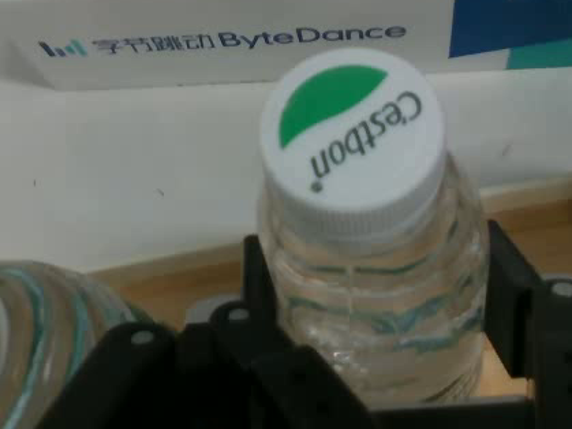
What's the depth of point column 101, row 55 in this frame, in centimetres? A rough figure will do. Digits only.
35
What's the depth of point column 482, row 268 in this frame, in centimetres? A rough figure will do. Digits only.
17
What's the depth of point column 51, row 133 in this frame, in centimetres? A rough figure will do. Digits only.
38
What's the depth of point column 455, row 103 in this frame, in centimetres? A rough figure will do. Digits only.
36
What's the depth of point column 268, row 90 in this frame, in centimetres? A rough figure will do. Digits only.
37
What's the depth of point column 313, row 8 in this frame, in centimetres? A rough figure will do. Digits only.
31
